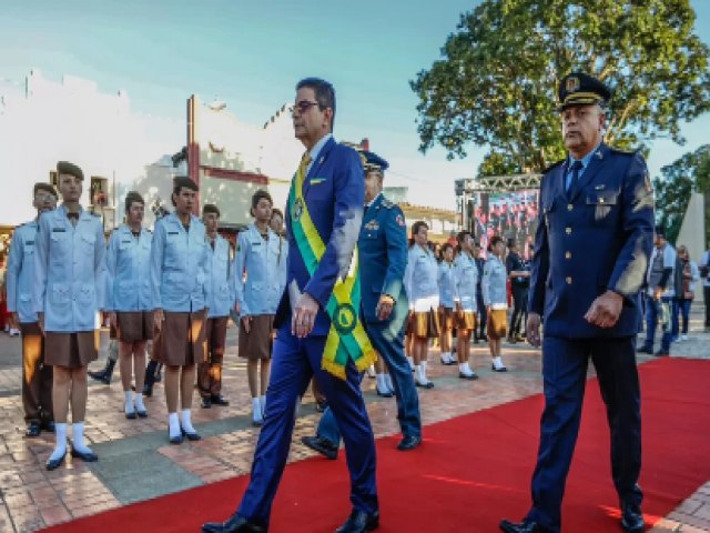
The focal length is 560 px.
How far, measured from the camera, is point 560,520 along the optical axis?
2738mm

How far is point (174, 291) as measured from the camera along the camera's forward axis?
4.58m

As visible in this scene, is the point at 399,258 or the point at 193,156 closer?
the point at 399,258

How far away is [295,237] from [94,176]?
21.3 metres

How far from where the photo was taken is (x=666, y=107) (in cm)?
1744

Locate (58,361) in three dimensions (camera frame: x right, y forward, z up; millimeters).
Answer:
(-2057, 3895, -657)

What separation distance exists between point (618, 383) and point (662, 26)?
1684 centimetres

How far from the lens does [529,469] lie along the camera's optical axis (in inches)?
147

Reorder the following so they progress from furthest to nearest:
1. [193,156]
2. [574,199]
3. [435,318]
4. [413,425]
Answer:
[193,156] → [435,318] → [413,425] → [574,199]

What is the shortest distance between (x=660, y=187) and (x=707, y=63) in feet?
122

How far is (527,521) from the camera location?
2.69 metres

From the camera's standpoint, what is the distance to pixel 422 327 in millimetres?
6730

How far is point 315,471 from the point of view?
146 inches

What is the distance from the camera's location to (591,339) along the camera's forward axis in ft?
8.87

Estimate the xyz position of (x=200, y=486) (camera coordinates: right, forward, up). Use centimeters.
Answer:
(-95, 345, -135)

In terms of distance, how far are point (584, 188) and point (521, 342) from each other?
918cm

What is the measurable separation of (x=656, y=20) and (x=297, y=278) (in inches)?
680

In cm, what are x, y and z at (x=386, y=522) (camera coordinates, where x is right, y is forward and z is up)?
(16, 289, -132)

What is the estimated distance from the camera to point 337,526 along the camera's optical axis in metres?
2.84

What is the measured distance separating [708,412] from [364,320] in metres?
3.52

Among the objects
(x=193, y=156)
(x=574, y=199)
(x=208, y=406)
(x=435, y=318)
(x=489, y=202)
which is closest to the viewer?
(x=574, y=199)

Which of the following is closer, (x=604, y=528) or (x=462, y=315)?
(x=604, y=528)

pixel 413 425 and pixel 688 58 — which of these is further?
pixel 688 58
